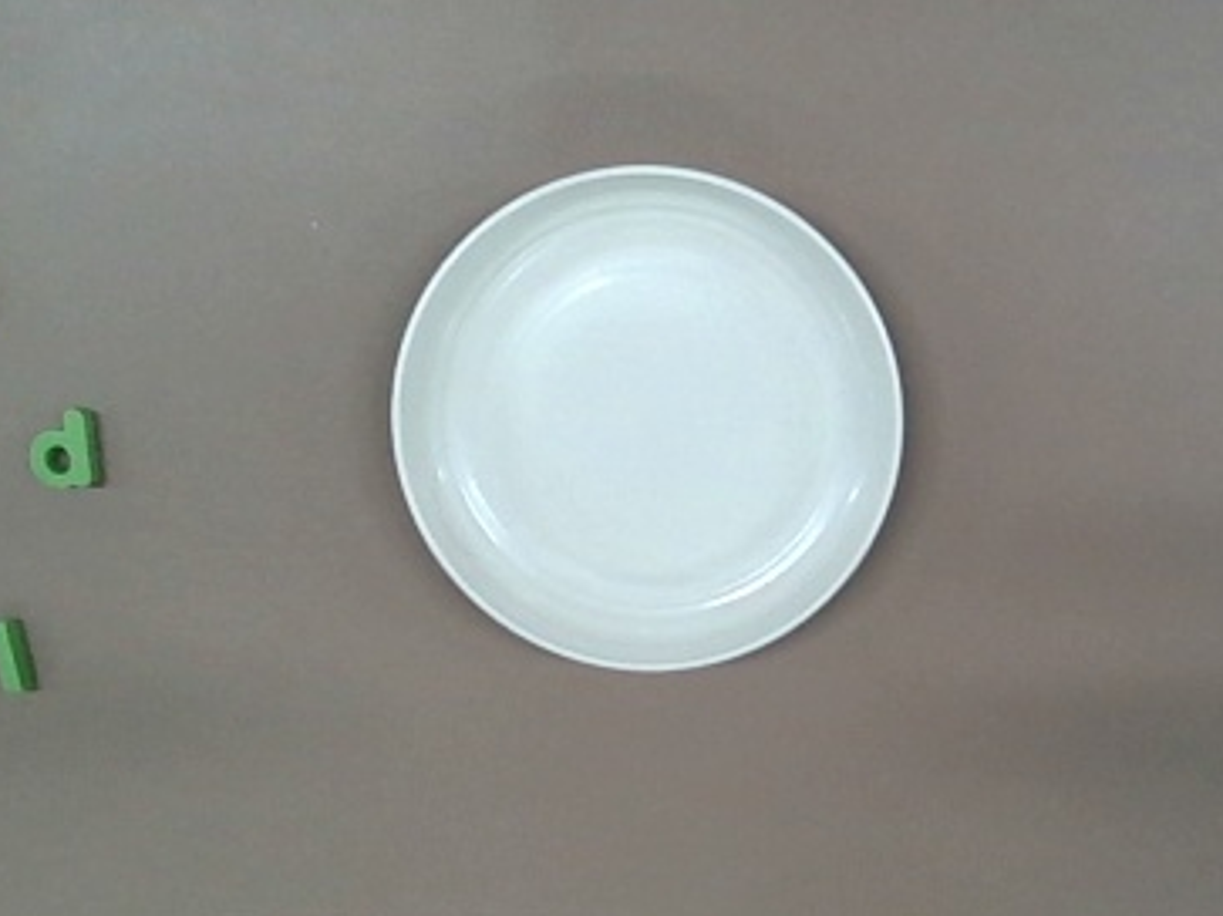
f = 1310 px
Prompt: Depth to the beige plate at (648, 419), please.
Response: 52.9 centimeters, roughly.

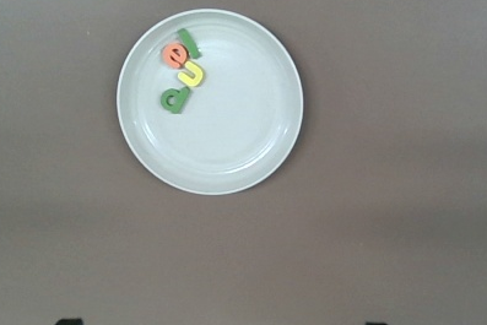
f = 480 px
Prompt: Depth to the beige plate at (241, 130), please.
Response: 53.2 centimeters, roughly.

